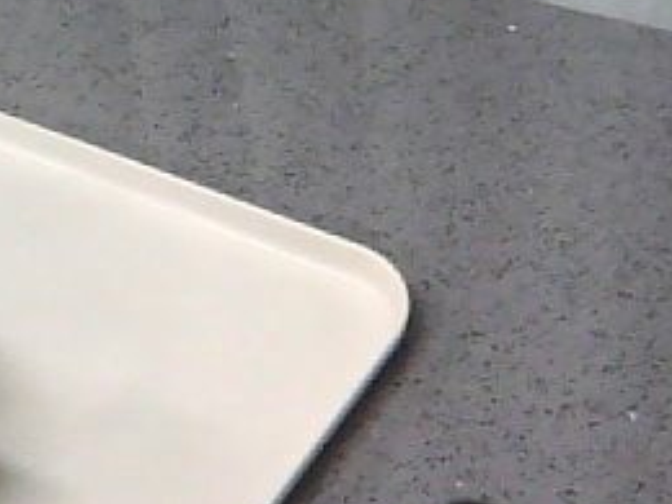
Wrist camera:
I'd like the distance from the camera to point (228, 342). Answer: 18.0 inches from the camera.
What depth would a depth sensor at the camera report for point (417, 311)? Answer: 18.5 inches.
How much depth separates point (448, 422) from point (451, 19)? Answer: Roughly 7.3 inches farther from the camera.
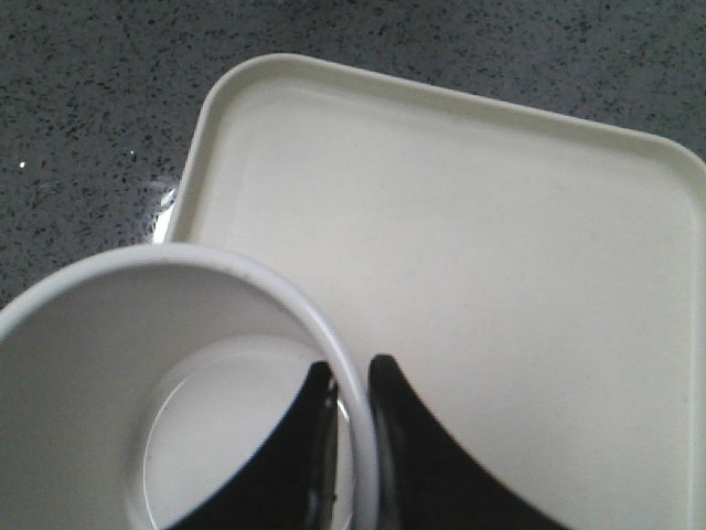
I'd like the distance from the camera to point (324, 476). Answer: 3.0 inches from the camera.
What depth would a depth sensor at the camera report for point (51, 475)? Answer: 5.1 inches.
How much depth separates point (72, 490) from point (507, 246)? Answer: Roughly 3.7 inches farther from the camera.
